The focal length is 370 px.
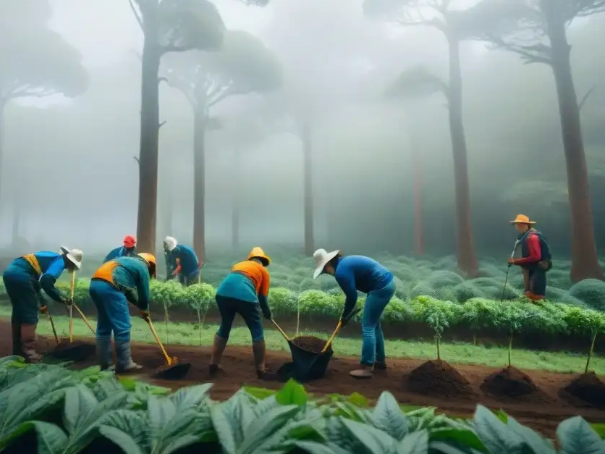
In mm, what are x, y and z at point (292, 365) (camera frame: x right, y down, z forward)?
(-86, 1129, 3075)

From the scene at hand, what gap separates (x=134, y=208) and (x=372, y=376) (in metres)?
5.38

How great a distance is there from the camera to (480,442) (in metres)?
1.05

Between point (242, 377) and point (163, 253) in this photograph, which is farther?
point (163, 253)

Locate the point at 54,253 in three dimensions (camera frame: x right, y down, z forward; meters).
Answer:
(-2.65, 0.28, 3.87)

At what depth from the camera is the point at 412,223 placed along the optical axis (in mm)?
6398

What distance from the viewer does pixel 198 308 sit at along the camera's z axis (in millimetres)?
4641

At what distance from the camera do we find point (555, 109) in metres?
5.33

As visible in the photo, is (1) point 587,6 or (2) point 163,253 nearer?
(1) point 587,6

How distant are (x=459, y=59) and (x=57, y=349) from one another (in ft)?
21.7

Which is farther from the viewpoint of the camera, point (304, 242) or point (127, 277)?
point (304, 242)

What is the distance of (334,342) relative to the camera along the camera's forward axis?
4.01 m

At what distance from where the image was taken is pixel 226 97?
6.90m

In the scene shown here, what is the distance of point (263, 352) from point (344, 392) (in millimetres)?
761

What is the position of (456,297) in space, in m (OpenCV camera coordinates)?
(1.81, 0.82, 4.48)

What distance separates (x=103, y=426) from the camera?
113cm

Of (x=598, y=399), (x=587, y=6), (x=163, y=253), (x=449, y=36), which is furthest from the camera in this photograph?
(x=163, y=253)

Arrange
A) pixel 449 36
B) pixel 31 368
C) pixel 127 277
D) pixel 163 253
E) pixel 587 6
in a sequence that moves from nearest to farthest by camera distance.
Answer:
pixel 31 368 → pixel 127 277 → pixel 587 6 → pixel 449 36 → pixel 163 253

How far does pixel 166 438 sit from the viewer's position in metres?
1.12

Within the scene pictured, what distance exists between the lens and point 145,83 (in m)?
5.45

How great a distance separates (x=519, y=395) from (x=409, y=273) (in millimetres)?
2725

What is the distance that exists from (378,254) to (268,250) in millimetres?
1909

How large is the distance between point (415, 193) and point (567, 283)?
8.13 feet
